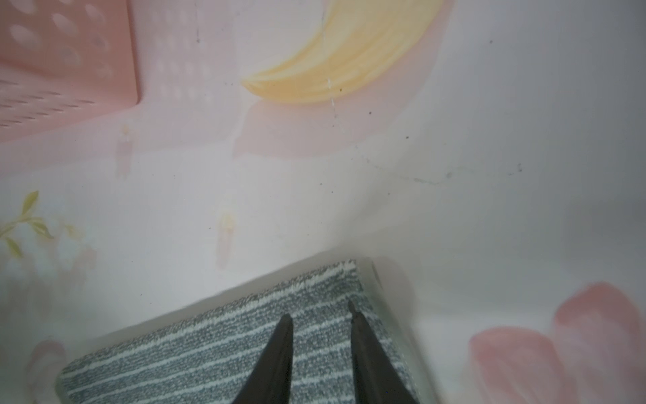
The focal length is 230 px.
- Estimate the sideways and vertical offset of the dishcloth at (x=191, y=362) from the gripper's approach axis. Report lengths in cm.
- 9.0 centimeters to the left; 7.8 centimeters down
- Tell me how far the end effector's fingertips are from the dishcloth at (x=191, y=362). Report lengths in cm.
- 12.3 centimeters
